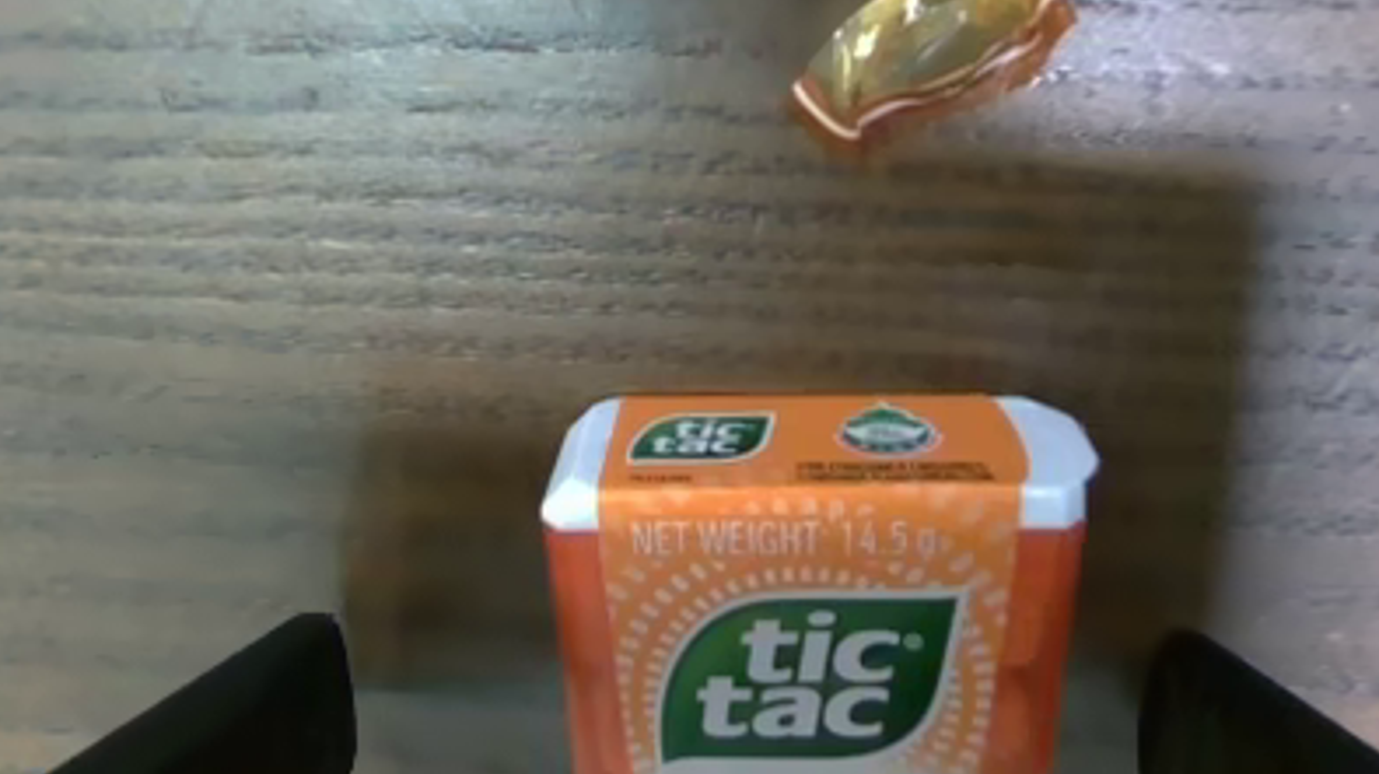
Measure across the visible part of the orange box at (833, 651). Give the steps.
Physical size ≈ 3.4 cm
Endpoints: (565, 651), (1065, 651)
Apparent size = 1065 − 565 = 500 px
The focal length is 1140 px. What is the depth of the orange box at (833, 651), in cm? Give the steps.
Depth = focal length × physical size / apparent size = 1140 × 3.4 / 500 = 7.8 cm
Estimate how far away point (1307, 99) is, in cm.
8.0
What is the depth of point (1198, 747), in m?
0.080
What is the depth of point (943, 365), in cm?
8.8
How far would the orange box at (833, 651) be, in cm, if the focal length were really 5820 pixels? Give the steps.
Depth = focal length × physical size / apparent size = 5820 × 3.4 / 500 = 39.6 cm
